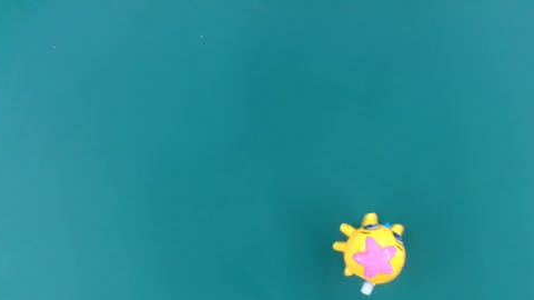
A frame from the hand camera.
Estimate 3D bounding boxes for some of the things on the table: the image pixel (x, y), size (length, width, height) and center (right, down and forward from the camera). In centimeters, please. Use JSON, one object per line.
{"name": "yellow wind-up toy", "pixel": [374, 252], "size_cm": [5.9, 5.5, 3.8], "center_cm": [8.3, 8.4, 40.5]}

